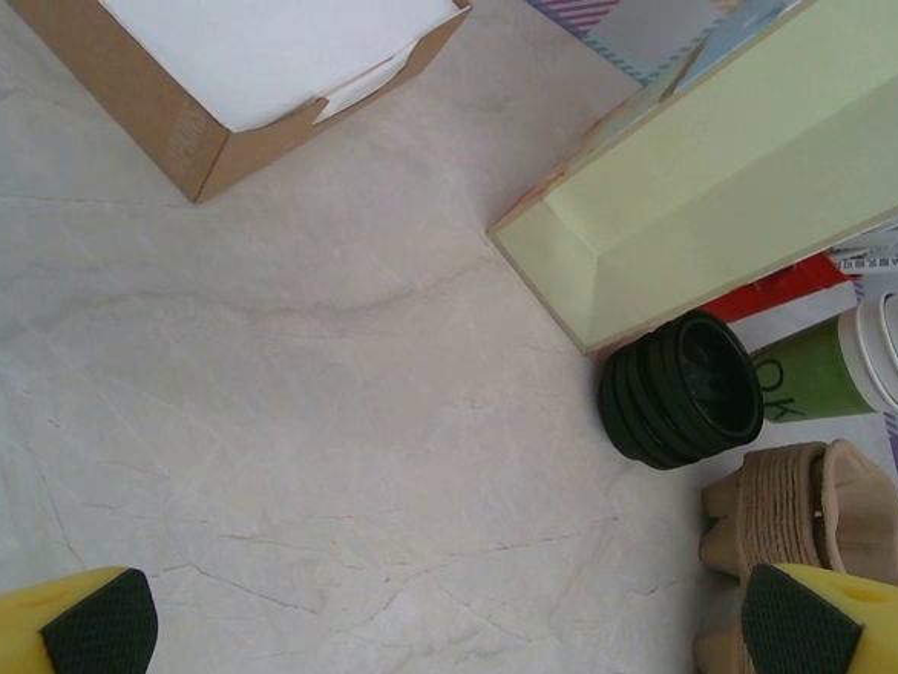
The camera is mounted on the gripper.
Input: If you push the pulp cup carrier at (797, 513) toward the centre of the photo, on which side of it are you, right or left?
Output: right
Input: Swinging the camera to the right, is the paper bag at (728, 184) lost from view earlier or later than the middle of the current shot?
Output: later
